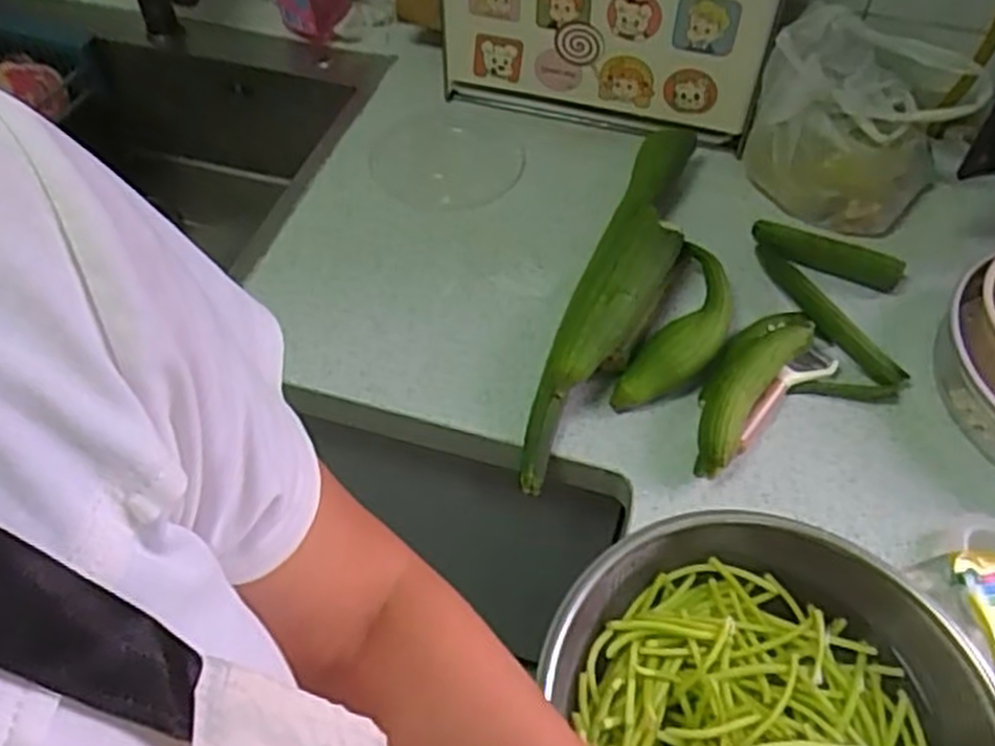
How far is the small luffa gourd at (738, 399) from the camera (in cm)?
69.8
